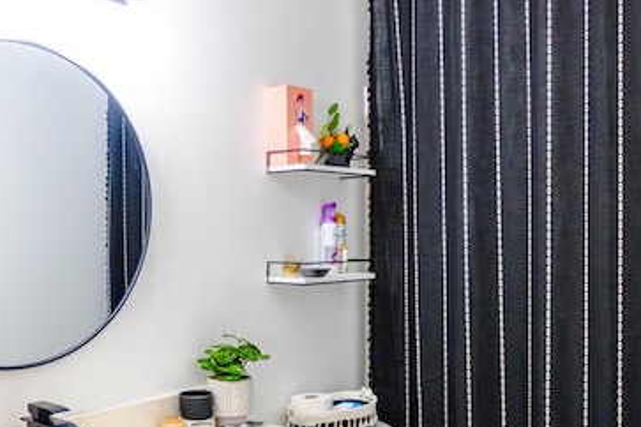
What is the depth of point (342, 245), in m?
2.424
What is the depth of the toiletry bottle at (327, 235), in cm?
242.7
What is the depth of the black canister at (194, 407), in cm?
194.9
